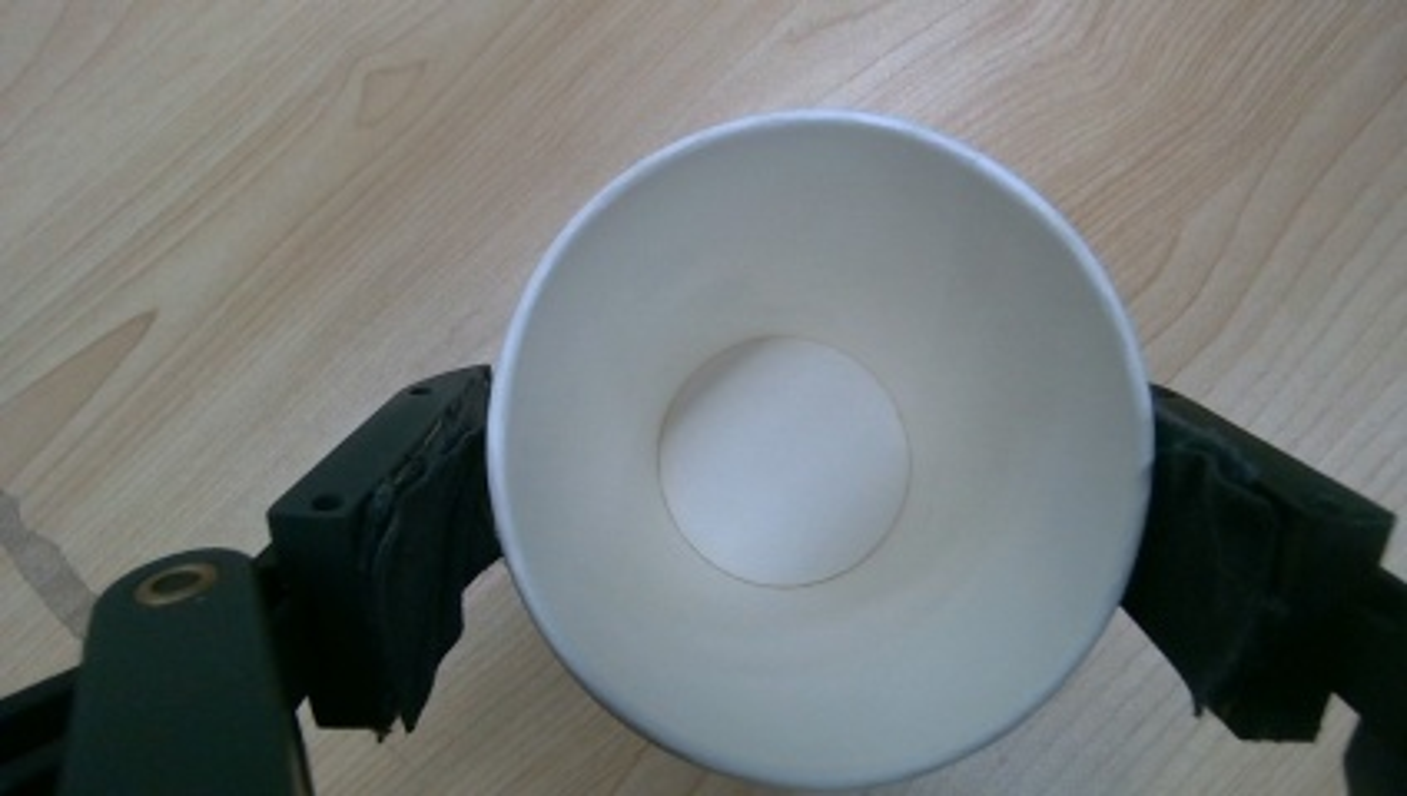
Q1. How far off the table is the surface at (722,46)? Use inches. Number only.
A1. 0

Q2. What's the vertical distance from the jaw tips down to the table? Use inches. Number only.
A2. 2

